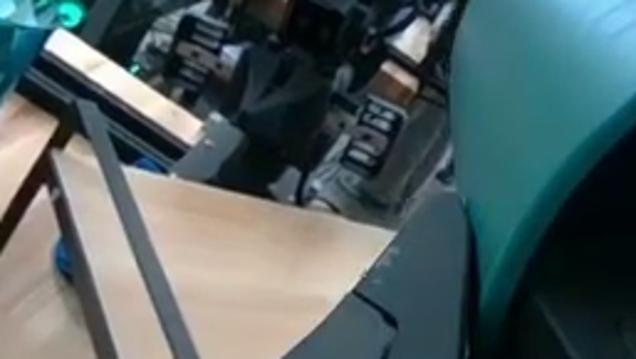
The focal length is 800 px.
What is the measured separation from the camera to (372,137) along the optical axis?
1.955 ft

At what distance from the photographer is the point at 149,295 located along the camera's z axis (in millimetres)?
390

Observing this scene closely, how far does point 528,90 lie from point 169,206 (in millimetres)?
389

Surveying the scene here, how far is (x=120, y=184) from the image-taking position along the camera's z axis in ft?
1.394

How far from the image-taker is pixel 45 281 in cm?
60.0

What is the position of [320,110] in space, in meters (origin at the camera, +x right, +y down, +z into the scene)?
(0.003, -0.053, 0.608)

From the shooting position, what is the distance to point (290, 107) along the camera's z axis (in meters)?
0.596

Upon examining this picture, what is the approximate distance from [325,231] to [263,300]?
0.118m

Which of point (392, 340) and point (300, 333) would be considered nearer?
point (392, 340)

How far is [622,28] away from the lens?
0.085 metres

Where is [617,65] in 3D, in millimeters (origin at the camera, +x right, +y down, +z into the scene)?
(30, -11, 78)

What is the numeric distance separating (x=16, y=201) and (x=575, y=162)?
0.439 meters

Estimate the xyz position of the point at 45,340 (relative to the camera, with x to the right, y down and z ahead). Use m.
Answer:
(-0.174, 0.103, 0.555)

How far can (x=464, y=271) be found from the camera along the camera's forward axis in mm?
81

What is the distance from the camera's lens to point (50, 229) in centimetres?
64.9

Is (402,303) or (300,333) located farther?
(300,333)

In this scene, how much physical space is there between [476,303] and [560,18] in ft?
0.135

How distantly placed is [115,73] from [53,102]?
139 mm

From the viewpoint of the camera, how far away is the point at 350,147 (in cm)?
59.8

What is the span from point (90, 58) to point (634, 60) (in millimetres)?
897
